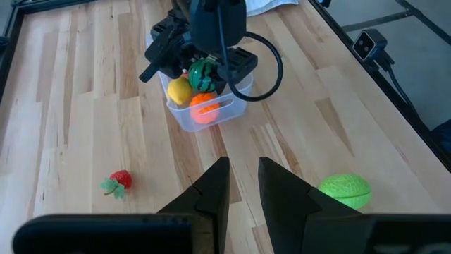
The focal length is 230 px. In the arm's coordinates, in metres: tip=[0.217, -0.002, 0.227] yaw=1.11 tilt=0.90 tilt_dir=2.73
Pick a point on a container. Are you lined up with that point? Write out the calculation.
Container: pixel (232, 105)
Spot straight below the gripper: (245, 235)
Offset right in the image ≈ -0.015 m
Offset up in the image ≈ 0.187 m
Image right, in the arm's axes = (cos(yaw), sin(yaw)) = (cos(1.11), sin(1.11)) = (0.445, 0.896)
Image up, in the arm's axes = (-sin(yaw), cos(yaw)) = (-0.896, 0.445)
Move = offset right × image right + offset up × image up = -0.015 × (0.445, 0.896) + 0.187 × (-0.896, 0.445) = (-0.174, 0.070) m
New position = tip + move = (0.217, -0.002) + (-0.174, 0.070) = (0.043, 0.068) m
Length of the move = √((-0.174)² + 0.070²) = 0.188 m
Lined up (within 0.02 m)? 0.188 ≥ 0.02, so no
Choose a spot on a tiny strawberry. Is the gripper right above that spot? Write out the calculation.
Tiny strawberry: pixel (116, 183)
Spot straight below the gripper: (245, 235)
Offset right in the image ≈ -0.186 m
Offset up in the image ≈ 0.065 m
Image right, in the arm's axes = (cos(yaw), sin(yaw)) = (cos(1.11), sin(1.11)) = (0.445, 0.896)
Image up, in the arm's axes = (-sin(yaw), cos(yaw)) = (-0.896, 0.445)
Move = offset right × image right + offset up × image up = -0.186 × (0.445, 0.896) + 0.065 × (-0.896, 0.445) = (-0.141, -0.138) m
New position = tip + move = (0.217, -0.002) + (-0.141, -0.138) = (0.076, -0.140) m
Length of the move = √((-0.141)² + (-0.138)²) = 0.197 m
Lined up (within 0.02 m)? 0.197 ≥ 0.02, so no
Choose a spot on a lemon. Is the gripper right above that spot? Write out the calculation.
Lemon: pixel (179, 88)
Spot straight below the gripper: (245, 235)
Offset right in the image ≈ -0.096 m
Offset up in the image ≈ 0.198 m
Image right, in the arm's axes = (cos(yaw), sin(yaw)) = (cos(1.11), sin(1.11)) = (0.445, 0.896)
Image up, in the arm's axes = (-sin(yaw), cos(yaw)) = (-0.896, 0.445)
Move = offset right × image right + offset up × image up = -0.096 × (0.445, 0.896) + 0.198 × (-0.896, 0.445) = (-0.220, 0.002) m
New position = tip + move = (0.217, -0.002) + (-0.220, 0.002) = (-0.003, 0.000) m
Length of the move = √((-0.220)² + 0.002²) = 0.220 m
Lined up (within 0.02 m)? 0.220 ≥ 0.02, so no
